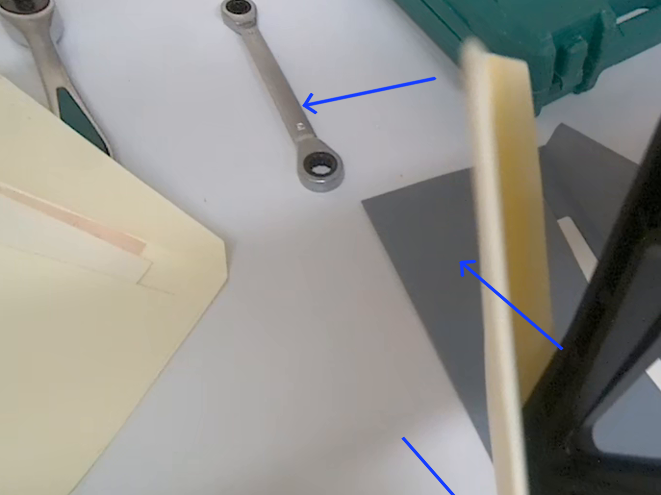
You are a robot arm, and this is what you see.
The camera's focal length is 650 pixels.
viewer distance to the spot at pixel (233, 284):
12.4in
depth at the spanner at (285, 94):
14.9in
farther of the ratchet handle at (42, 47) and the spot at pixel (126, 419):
the ratchet handle at (42, 47)
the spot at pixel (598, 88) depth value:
14.9in
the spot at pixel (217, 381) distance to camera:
11.4in
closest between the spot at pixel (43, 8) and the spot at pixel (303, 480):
the spot at pixel (303, 480)
